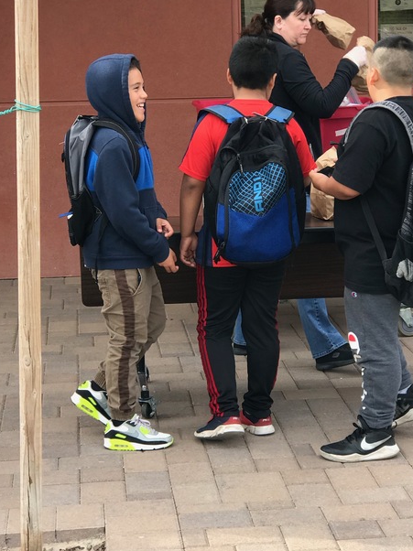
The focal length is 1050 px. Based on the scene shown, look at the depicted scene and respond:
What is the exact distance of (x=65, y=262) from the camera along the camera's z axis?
26.9 ft

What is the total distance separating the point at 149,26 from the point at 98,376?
3.75 m

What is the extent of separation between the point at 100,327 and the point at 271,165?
8.75ft

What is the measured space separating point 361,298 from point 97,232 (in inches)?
46.2

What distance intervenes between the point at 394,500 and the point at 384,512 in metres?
0.13

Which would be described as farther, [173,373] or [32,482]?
[173,373]

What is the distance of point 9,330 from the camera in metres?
6.81

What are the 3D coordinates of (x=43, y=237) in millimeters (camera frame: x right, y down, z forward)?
(-1245, -291, 8078)

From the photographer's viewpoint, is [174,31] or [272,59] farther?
[174,31]

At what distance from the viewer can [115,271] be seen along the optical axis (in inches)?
181

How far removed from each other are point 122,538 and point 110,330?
1.11 metres

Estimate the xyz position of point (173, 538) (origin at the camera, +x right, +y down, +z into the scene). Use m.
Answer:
(-0.12, 0.97, 3.88)

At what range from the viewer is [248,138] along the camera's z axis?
449 cm

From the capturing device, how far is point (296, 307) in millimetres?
7315

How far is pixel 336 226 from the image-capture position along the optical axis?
4567 mm

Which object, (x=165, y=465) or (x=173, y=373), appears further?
(x=173, y=373)

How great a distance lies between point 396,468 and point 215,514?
89 cm

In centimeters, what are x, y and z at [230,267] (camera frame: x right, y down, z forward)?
(11, -3, 467)

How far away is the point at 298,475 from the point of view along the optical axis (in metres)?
4.45

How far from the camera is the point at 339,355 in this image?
5.86 meters

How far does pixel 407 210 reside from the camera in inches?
169

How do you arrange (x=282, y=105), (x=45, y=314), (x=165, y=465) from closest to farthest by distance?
(x=165, y=465)
(x=282, y=105)
(x=45, y=314)

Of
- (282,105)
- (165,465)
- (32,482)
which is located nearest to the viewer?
(32,482)
